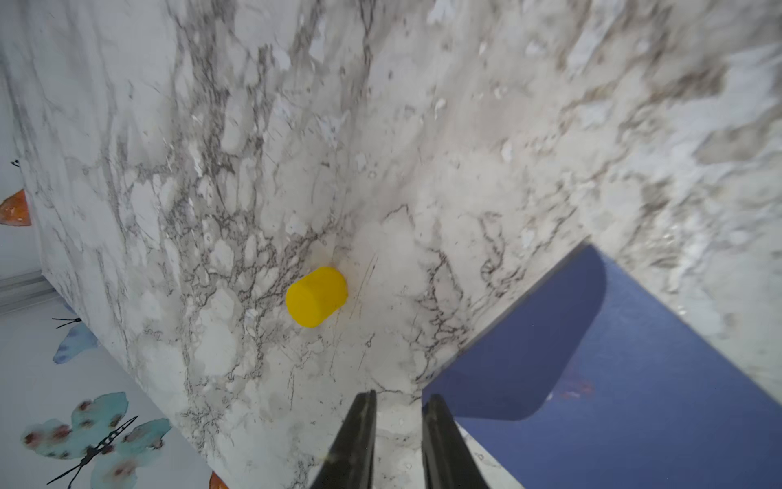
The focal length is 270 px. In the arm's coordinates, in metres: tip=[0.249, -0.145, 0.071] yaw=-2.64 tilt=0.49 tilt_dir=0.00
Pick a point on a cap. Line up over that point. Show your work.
Cap: at (315, 296)
Going straight down, the gripper lands at: (439, 326)
Offset right in the picture ≈ -0.062 m
Offset up in the picture ≈ 0.014 m
Picture right, in the arm's axes = (cos(yaw), sin(yaw)) = (cos(-2.64), sin(-2.64)) = (-0.877, -0.481)
Picture up, in the arm's axes = (-sin(yaw), cos(yaw)) = (0.481, -0.877)
Move = offset right * picture right + offset up * picture up = -0.062 * (-0.877, -0.481) + 0.014 * (0.481, -0.877) = (0.061, 0.018) m
Target = tip + move = (0.249, -0.145) + (0.061, 0.018) = (0.310, -0.127) m
Distance to move = sqrt(0.061^2 + 0.018^2) = 0.064 m
Lined up before the move (within 0.02 m)? 0.064 >= 0.02, so no
